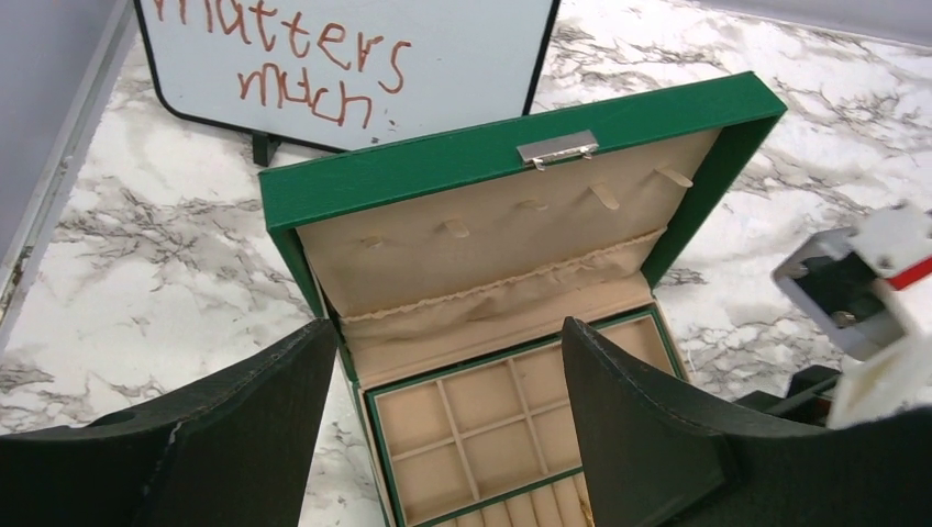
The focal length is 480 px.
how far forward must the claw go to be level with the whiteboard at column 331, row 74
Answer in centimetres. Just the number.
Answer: 26.4
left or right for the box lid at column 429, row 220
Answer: left
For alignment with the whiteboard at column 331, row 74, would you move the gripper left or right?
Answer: left
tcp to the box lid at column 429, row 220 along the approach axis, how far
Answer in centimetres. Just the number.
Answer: 8.2
